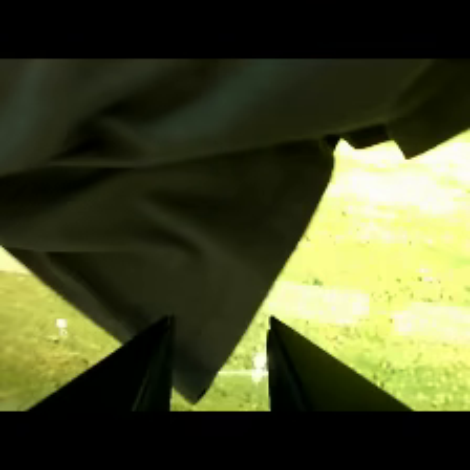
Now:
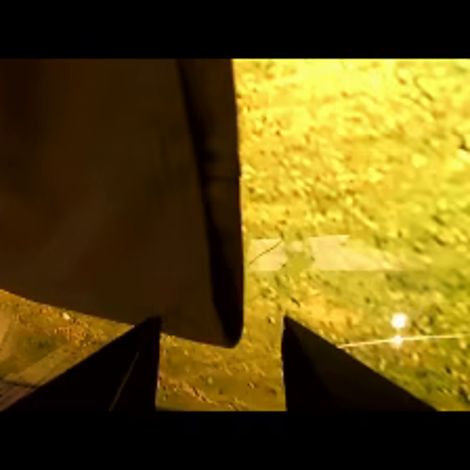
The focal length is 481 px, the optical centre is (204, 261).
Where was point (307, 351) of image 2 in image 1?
on the gripper
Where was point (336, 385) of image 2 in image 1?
on the gripper
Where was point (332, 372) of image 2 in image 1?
on the gripper
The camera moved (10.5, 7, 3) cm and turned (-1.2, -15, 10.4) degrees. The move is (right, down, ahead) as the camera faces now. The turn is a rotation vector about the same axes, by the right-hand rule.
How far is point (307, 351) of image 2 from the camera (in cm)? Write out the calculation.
In image 1: it moves with the camera, so can't triangulate
Depth by eye ~ 13.6 cm
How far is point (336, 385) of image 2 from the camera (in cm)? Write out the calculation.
In image 1: it moves with the camera, so can't triangulate
Depth by eye ~ 11.5 cm
